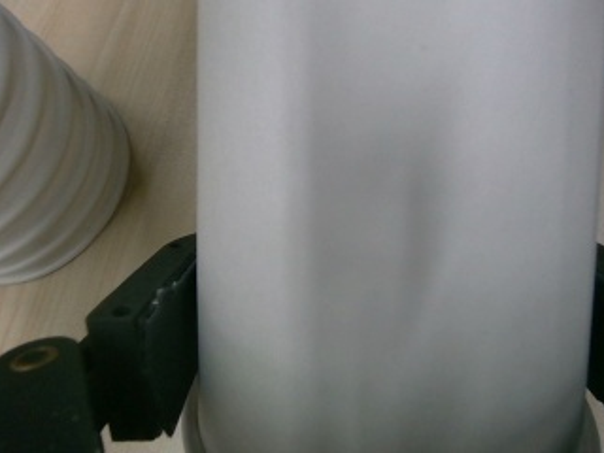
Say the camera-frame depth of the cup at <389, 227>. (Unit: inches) 2.1 in
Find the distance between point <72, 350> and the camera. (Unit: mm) 67 mm
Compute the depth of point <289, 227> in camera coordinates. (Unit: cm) 5.7 cm
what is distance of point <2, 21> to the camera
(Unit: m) 0.119 m
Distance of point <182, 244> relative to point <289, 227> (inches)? 1.7 in
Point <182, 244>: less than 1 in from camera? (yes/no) no
